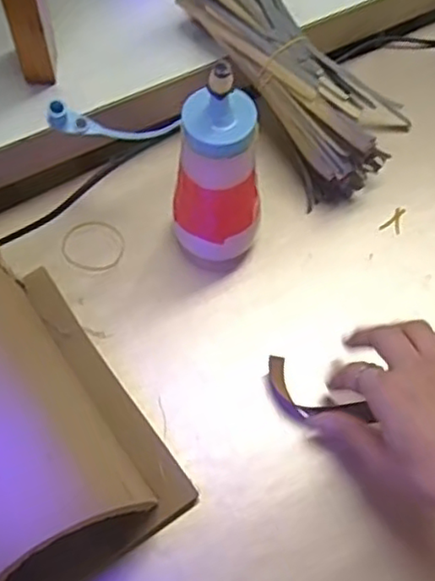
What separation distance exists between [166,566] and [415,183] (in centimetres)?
35.6

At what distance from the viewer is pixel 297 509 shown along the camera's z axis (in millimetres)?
416

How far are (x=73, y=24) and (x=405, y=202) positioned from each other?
307mm

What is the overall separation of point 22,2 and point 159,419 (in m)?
0.300

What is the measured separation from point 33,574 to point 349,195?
366mm

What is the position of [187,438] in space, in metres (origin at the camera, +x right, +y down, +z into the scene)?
(-0.020, 0.102, 0.437)

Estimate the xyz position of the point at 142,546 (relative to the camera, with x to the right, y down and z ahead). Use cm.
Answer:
(-4.9, 16.9, 40.9)

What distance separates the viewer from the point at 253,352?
18.41 inches

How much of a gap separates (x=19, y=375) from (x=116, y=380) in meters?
0.088

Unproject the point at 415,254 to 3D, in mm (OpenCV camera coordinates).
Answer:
(154, -26, 511)

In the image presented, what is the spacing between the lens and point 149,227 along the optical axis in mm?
516

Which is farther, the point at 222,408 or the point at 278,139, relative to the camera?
the point at 278,139

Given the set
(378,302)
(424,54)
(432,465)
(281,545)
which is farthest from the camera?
(424,54)

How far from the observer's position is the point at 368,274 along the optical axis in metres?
0.505

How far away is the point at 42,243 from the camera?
1.683 ft

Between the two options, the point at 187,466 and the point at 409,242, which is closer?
the point at 187,466

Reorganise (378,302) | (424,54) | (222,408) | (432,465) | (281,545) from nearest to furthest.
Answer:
(432,465) → (281,545) → (222,408) → (378,302) → (424,54)

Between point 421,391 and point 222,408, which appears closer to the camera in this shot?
point 421,391

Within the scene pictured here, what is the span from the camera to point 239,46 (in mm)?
526

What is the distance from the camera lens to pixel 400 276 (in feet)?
1.655

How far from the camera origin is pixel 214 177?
0.431m

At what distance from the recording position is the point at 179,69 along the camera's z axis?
0.548 metres

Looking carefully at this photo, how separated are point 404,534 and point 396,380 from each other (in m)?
0.125
